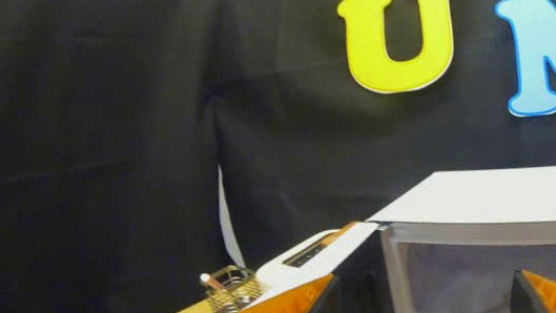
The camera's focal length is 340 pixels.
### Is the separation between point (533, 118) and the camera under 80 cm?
yep

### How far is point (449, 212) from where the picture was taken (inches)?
11.3 in

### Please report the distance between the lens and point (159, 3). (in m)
0.856 m

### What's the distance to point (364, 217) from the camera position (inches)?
31.8 in

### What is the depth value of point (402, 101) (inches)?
28.5 in

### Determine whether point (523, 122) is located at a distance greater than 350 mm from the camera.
yep

